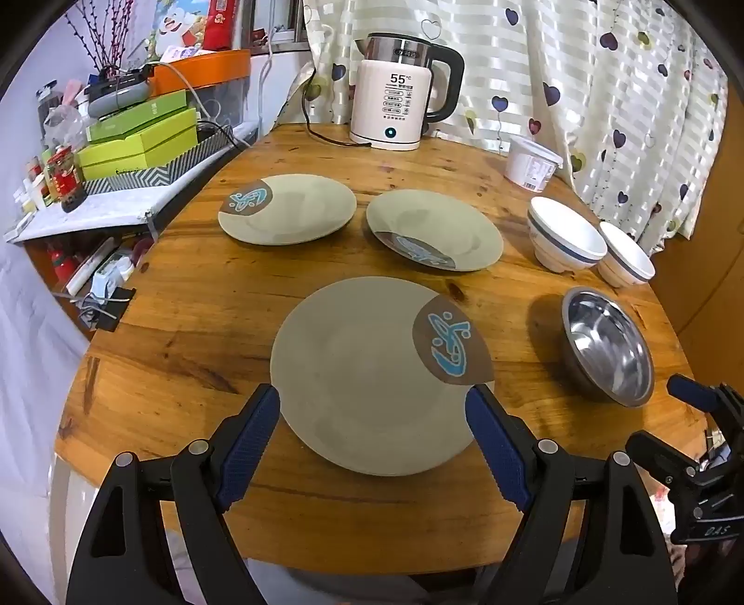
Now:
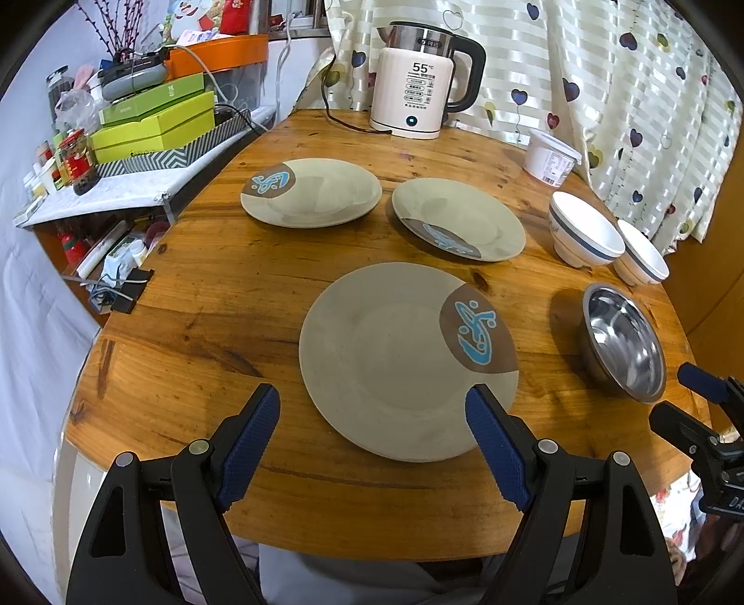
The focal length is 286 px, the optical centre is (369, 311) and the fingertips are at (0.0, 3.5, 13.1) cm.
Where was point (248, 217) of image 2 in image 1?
[225, 235]
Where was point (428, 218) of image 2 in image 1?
[403, 230]
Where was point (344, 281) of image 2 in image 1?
[315, 297]
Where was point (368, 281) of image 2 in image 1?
[340, 297]
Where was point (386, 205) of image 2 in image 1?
[361, 219]
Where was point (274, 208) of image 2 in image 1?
[251, 225]
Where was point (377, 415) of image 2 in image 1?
[348, 430]
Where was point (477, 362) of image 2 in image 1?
[451, 374]
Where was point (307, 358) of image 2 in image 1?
[278, 375]
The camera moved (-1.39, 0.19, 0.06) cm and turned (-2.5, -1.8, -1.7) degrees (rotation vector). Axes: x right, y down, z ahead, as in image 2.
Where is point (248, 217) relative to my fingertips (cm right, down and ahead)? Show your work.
Match in image 1: (225, 235)
Lens distortion: too large to triangulate
Estimated depth ≈ 26.9 cm
Right of the camera ≈ -12.7 cm
Down from the camera ≈ -9.9 cm
Offset = (right, down, depth) − fingertips = (-12.7, -9.9, 26.9) − (0.0, 3.5, 13.1) = (-12.7, -13.4, 13.8) cm
Between the fingers? no
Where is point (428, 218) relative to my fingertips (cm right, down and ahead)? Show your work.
Match in image 1: (403, 230)
Lens distortion: too large to triangulate
Estimated depth ≈ 27.7 cm
Right of the camera ≈ 6.1 cm
Down from the camera ≈ -9.5 cm
Offset = (right, down, depth) − fingertips = (6.1, -9.5, 27.7) − (0.0, 3.5, 13.1) = (6.1, -13.0, 14.6) cm
Between the fingers? no
